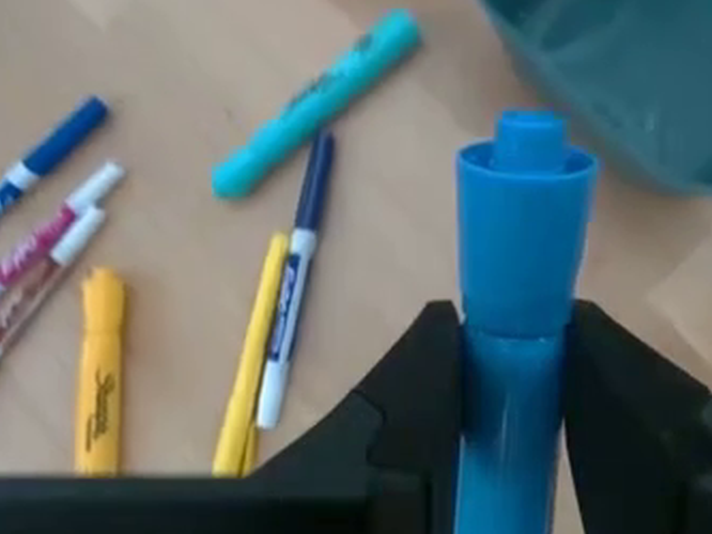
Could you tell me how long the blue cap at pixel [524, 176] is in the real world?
3.1 cm
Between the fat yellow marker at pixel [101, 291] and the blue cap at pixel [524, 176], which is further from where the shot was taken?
the fat yellow marker
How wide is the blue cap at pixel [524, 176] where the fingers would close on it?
1.8 cm
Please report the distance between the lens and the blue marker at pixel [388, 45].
31.7 cm
